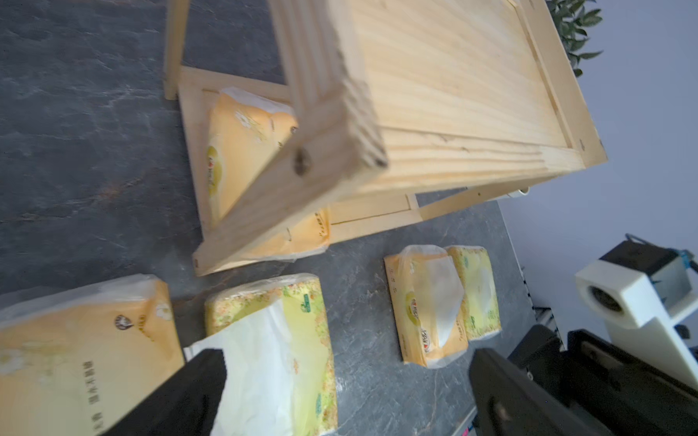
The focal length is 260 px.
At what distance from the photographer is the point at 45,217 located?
17.9 cm

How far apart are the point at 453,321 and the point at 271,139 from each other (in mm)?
304

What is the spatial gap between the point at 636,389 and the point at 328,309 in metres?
0.244

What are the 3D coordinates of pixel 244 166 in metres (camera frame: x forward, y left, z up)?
(0.211, 0.085, 0.039)

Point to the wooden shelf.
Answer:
[450, 84]

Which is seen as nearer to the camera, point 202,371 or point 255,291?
point 202,371

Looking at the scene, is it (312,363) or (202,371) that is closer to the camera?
(202,371)

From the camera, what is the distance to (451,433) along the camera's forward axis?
363mm

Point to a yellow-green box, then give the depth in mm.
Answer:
(477,290), 401 mm

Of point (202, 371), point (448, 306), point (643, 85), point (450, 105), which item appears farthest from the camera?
point (643, 85)

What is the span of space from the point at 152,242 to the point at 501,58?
11.56 inches

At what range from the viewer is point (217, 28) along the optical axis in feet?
0.966

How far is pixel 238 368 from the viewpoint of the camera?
189mm

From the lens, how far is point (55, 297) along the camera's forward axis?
5.92 inches

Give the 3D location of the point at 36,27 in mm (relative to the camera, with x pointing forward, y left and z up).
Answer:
(200, 249, 142)

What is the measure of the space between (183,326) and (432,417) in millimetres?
322

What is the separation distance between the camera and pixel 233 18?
311 millimetres

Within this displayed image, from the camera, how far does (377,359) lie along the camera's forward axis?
319mm

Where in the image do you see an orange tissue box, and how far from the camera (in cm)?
[241,154], 21.1 cm

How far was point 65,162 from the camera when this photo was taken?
7.55 inches
